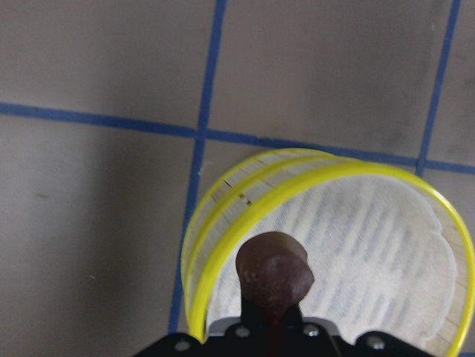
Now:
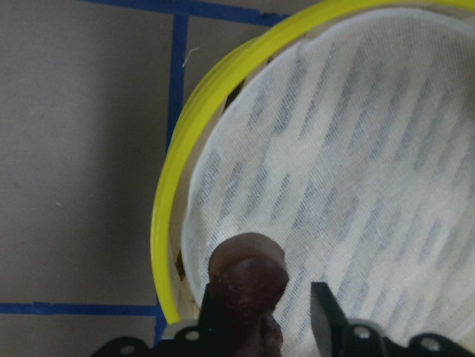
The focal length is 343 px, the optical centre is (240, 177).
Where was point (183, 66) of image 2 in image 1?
[199, 174]
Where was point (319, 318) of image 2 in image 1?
on the gripper
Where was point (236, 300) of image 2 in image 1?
moved
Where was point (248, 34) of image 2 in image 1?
[247, 152]
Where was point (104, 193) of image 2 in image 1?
[132, 268]
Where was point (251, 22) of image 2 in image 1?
[250, 143]
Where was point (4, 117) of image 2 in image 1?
[60, 211]
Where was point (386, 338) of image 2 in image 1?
on the gripper
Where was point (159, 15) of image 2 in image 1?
[184, 139]
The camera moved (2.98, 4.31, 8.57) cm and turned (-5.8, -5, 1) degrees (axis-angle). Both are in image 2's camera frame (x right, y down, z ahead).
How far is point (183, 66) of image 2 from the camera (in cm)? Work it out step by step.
Match in image 1: (199, 174)
Lens distortion: small
Corrected for the turn = (199, 174) rotated by (5.8, 5, -1) degrees = (229, 140)
Shift in y = 140 - 66 = 74 px
Pixels from centre = 140 - 177 = -37 px
Depth = (focal length · move down - pixels from centre · move ahead) / shift = (343 · 4.31 - (-37) · 8.57) / 74 = (1478.33 - (-317.09)) / 74 = 1795.42 / 74 = 24.3 cm
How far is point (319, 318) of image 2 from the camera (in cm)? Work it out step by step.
Match in image 1: it moves with the camera, so can't triangulate
Estimated depth ≈ 14.0 cm
